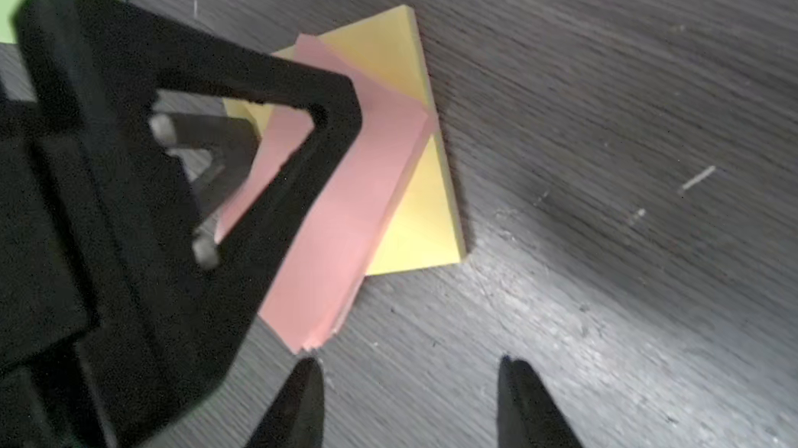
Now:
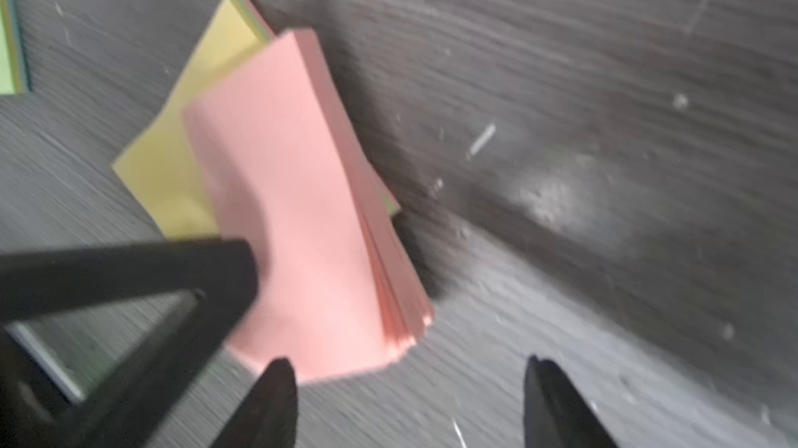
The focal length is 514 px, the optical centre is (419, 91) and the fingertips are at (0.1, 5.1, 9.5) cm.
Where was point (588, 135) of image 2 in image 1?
out of view
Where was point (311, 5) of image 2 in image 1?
[526, 27]
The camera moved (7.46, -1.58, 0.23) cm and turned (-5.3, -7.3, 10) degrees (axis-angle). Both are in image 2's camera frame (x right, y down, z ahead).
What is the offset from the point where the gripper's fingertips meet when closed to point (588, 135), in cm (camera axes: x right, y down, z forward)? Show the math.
Match in image 1: out of view, so can't triangulate
Depth ≈ 10.7 cm
Right of the camera = (x - centre x) · depth / focal length = (588 - 419) · 10.7 / 514 = 3.5 cm
Down from the camera = (y - centre y) · depth / focal length = (135 - 91) · 10.7 / 514 = 0.9 cm
Offset = (right, down, depth) - fingertips = (3.5, 0.9, 10.7) - (0.1, 5.1, 9.5) = (3.4, -4.2, 1.2) cm
Between the fingers? no
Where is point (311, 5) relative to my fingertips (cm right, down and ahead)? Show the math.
Match in image 1: (526, 27)
Lens distortion: small
With the camera's turn undone = (526, 27) rotated by (5.3, 7.3, -10) degrees = (581, -50)
Disparity in x = 581 - 311 = 270 px
Pixels from centre = 581 - 419 = 162 px
Depth = (focal length · move right - pixels from centre · move ahead) / disparity = (514 · 7.46 - 162 · 0.23) / 270 = (3834.44 - 37.26) / 270 = 3797.18 / 270 = 14.1 cm
Right of the camera = (x - centre x) · depth / focal length = (311 - 419) · 14.1 / 514 = -3.0 cm
Down from the camera = (y - centre y) · depth / focal length = (5 - 91) · 14.1 / 514 = -2.4 cm
Offset = (right, down, depth) - fingertips = (-3.0, -2.4, 14.1) - (0.1, 5.1, 9.5) = (-3.1, -7.5, 4.6) cm
Between the fingers? no
